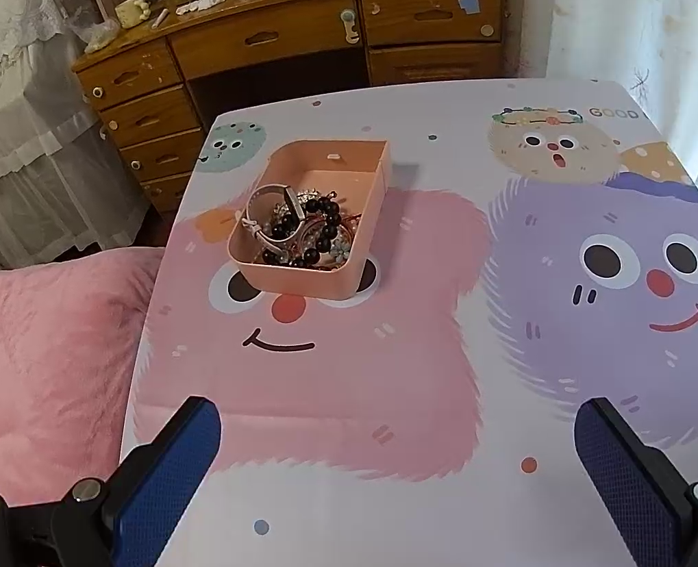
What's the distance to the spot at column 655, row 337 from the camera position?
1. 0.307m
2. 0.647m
1
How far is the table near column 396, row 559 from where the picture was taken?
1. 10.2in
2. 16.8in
1
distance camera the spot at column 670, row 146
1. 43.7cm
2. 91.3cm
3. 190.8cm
1
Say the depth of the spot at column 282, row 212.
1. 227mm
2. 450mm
2
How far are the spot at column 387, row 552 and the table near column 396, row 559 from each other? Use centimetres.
0.9cm
